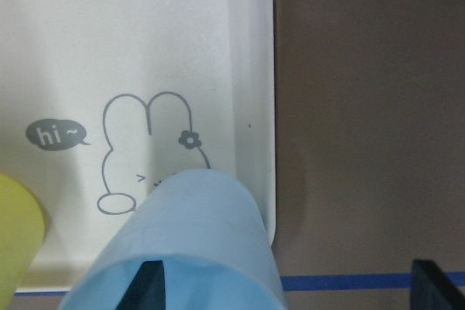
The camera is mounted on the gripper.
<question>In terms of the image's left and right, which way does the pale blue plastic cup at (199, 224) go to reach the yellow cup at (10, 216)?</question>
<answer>left</answer>
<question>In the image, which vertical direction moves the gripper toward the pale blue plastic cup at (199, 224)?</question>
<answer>up</answer>
